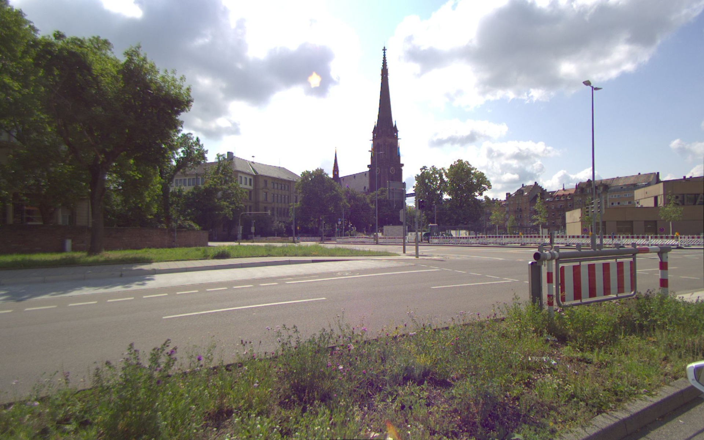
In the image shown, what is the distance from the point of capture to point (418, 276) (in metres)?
10.4

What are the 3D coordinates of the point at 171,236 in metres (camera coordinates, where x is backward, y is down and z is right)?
(-42.81, 1.54, -21.74)

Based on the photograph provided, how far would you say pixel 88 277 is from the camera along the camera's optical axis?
11594 millimetres

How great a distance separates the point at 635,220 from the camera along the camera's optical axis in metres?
47.0

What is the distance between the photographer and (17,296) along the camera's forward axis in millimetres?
8799

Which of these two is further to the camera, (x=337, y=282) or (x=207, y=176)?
(x=207, y=176)

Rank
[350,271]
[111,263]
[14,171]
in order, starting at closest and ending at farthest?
[350,271]
[111,263]
[14,171]

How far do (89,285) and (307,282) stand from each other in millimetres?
6374

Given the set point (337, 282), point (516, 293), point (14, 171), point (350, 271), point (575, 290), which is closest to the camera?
point (575, 290)

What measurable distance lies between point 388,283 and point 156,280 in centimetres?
712

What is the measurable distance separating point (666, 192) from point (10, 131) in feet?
229

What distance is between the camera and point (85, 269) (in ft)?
39.8

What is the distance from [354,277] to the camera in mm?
10457

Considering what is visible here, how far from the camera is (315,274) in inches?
448

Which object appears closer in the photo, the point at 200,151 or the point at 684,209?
the point at 684,209

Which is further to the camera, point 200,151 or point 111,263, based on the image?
point 200,151

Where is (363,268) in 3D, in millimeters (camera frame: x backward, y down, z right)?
(-12571, 1535, 315)

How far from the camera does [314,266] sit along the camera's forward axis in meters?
13.5

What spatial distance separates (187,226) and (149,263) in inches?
1415

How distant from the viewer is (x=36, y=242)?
2988cm

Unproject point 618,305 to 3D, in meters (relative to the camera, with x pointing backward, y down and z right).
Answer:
(-6.49, 1.43, 4.73)

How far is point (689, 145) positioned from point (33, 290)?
17.1 metres

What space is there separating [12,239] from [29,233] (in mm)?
1143
